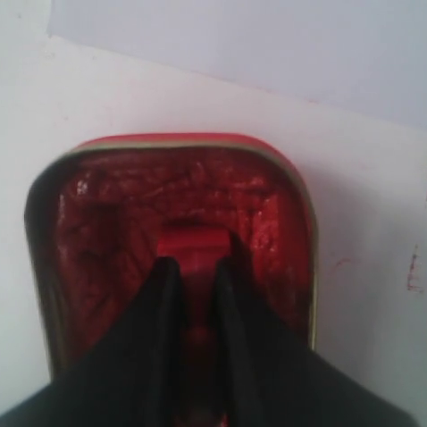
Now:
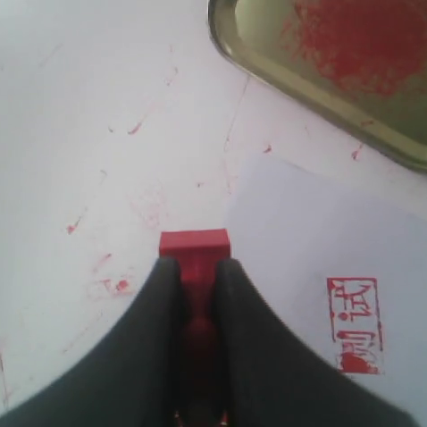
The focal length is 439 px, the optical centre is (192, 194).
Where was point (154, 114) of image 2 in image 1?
out of view
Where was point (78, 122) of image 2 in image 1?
out of view
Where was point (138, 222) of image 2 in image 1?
out of view
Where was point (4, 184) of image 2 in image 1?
out of view
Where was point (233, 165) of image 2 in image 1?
out of view
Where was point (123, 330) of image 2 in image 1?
on the gripper
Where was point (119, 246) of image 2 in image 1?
out of view
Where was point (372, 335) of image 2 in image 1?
out of view
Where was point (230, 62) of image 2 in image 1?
out of view
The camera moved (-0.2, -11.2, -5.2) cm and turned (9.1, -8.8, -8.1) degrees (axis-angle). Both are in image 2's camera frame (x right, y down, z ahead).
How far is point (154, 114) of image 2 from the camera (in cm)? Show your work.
Match in image 1: out of view, so can't triangulate
Estimated depth ≈ 22.0 cm
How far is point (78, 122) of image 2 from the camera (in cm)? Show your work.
Match in image 1: out of view, so can't triangulate
Estimated depth ≈ 23.8 cm
